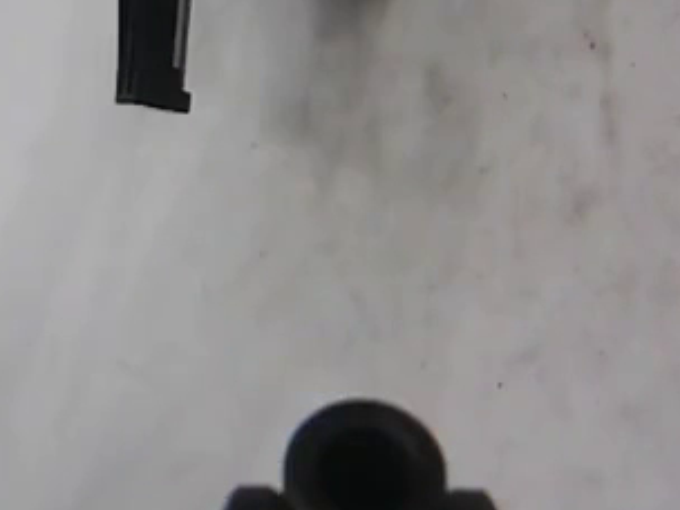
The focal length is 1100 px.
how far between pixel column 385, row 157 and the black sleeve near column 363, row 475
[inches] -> roughly 9.3 inches
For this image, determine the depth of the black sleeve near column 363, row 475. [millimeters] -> 105 millimeters, roughly.
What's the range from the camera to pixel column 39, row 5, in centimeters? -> Approximately 44.0 centimeters.
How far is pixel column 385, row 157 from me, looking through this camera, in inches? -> Roughly 13.2 inches from the viewpoint.
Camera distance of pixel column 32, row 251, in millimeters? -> Depth: 428 millimeters.
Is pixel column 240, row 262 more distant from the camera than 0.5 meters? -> Nope.
